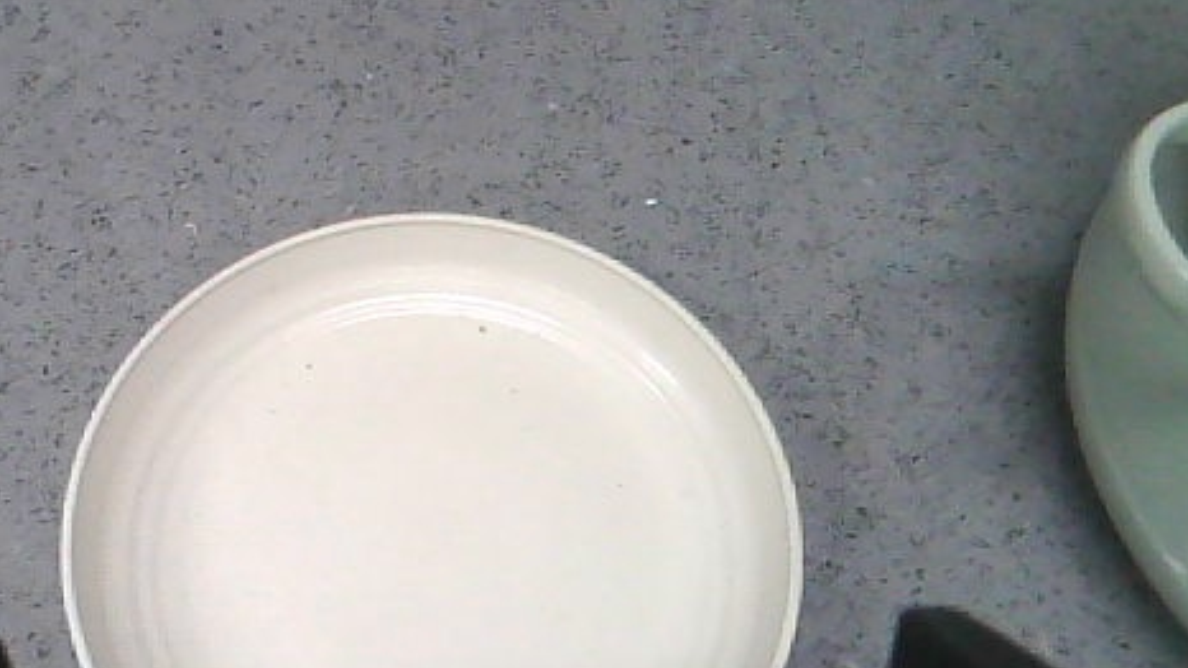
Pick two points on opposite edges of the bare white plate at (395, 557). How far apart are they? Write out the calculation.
Physical size ≈ 19.0 cm
Edge pixels: (62, 557), (799, 557)
Size in pixels = 799 − 62 = 737 px
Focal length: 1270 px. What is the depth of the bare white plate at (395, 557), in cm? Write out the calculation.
Distance from the camera = focal length × physical size ÷ size in pixels = 1270 × 19.0 ÷ 737 = 32.7 cm
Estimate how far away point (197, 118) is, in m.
0.44
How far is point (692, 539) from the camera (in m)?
0.35
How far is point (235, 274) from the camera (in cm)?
37.2
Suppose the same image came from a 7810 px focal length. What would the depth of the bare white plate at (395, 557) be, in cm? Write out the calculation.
Distance from the camera = focal length × physical size ÷ size in pixels = 7810 × 19.0 ÷ 737 = 201.3 cm
